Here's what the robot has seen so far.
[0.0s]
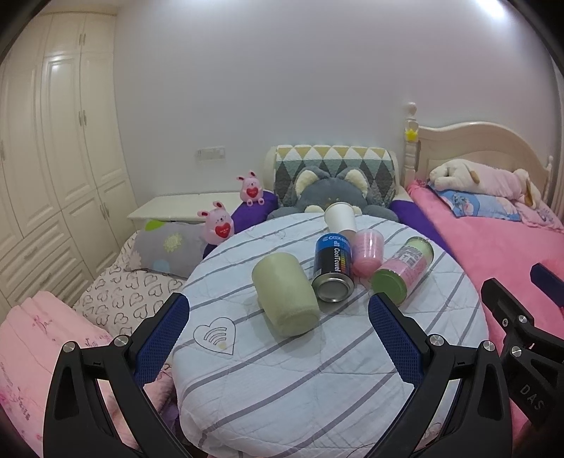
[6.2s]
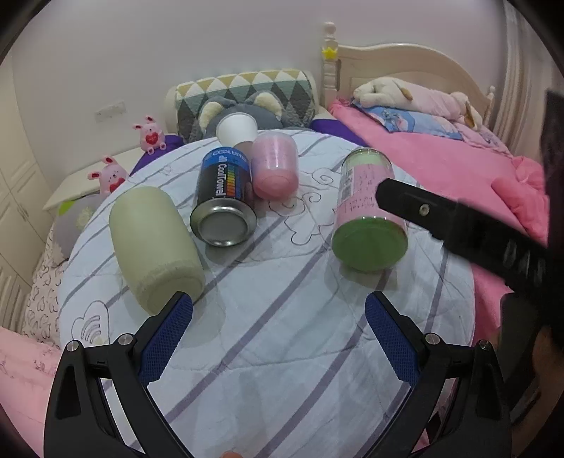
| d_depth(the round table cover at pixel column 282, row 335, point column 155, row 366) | 3.5 inches. |
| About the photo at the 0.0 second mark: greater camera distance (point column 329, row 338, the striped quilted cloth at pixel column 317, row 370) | Point column 329, row 338. |
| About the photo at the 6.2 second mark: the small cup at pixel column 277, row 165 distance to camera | 9.2 inches. |
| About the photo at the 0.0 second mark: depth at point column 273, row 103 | 44.0 inches. |
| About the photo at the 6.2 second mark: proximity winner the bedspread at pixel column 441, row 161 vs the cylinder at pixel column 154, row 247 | The cylinder. |
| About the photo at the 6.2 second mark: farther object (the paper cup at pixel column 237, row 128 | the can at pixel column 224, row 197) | The paper cup. |
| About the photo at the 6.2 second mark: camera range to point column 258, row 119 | 31.5 inches. |
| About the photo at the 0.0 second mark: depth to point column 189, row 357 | 9.4 inches. |
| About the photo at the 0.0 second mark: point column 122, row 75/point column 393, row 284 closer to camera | Point column 393, row 284. |
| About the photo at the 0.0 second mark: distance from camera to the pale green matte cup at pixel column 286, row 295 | 10.3 inches. |
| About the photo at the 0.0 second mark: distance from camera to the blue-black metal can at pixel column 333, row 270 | 11.7 inches. |
